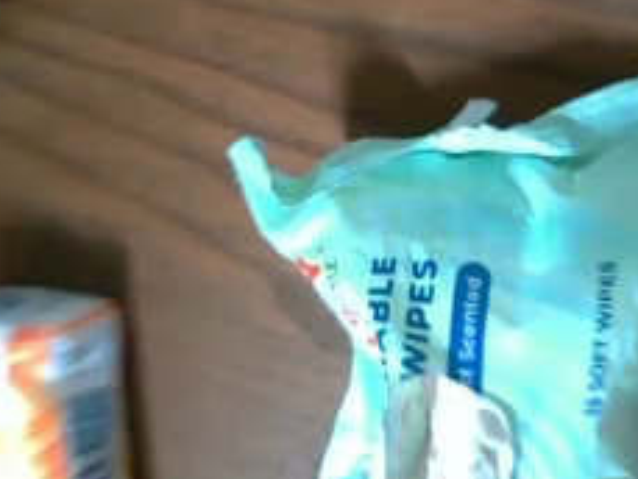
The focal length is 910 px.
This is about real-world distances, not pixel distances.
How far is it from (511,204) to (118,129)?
108 mm

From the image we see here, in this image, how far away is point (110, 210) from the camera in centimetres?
21.2

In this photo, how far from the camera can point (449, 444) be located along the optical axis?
0.417 feet

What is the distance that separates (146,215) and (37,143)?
3.9 cm

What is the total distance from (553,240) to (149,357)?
0.381 feet

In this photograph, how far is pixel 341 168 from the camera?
0.441 feet

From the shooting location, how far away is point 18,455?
0.200 metres

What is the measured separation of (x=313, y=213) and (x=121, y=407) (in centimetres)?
10.6

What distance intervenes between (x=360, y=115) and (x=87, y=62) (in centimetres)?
7.3

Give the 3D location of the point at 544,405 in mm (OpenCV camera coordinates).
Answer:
(31, 23, 128)

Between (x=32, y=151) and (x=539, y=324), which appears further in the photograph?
(x=32, y=151)

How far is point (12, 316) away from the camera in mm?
202

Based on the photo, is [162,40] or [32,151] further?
[32,151]

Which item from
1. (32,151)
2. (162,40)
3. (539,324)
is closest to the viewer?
(539,324)

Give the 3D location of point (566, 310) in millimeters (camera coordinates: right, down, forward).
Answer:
(34, 10, 126)

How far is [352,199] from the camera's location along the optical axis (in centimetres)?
13.1

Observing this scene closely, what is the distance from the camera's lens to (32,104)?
220mm

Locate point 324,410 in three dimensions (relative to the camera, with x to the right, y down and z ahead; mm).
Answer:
(1, 36, 187)

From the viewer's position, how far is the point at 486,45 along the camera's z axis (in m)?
0.156

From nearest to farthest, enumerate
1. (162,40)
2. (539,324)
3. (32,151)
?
(539,324), (162,40), (32,151)

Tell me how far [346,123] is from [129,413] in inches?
3.77

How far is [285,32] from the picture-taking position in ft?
0.580
